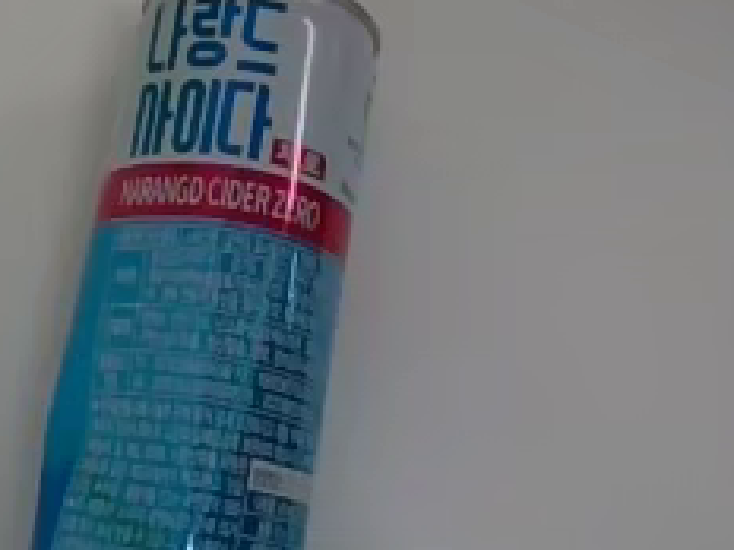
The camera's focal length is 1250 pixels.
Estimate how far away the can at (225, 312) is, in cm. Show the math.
Physical span: about 5.0 cm
Edge pixels: (80, 291), (333, 329)
Span in the image = sqrt((333 - 80)^2 + (329 - 291)^2) = 256 px
Distance = focal length * physical span / span in the image = 1250 * 5.0 / 256 = 24.4 cm
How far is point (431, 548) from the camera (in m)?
0.265
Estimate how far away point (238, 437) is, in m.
0.226
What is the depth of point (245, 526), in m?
0.225
